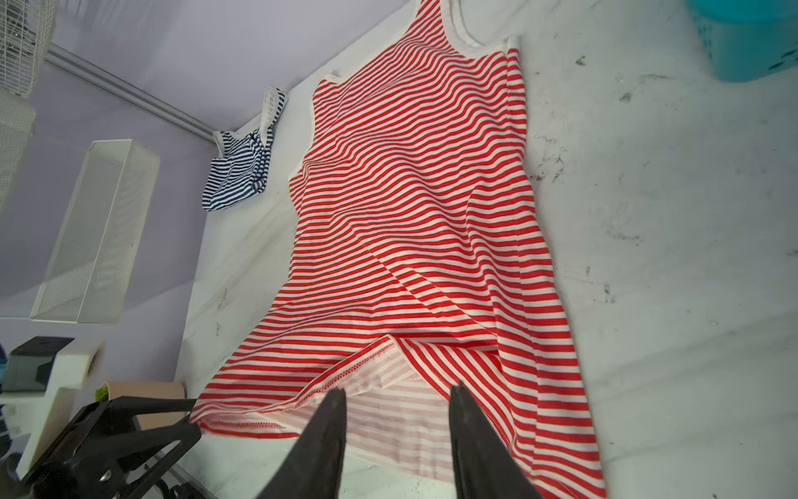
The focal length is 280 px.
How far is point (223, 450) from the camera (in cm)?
46.5
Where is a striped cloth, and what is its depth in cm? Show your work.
Position in the image: (417, 302)
Endpoints: (396, 466), (484, 47)
Size in pixels = sqrt((484 - 396)^2 + (466 - 47)^2) = 428 px
Physical size: about 44.2 cm
Distance from the camera = focal length * physical size / size in pixels = 280 * 44.2 / 428 = 28.9 cm
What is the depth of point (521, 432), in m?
0.216
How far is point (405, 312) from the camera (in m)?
0.296
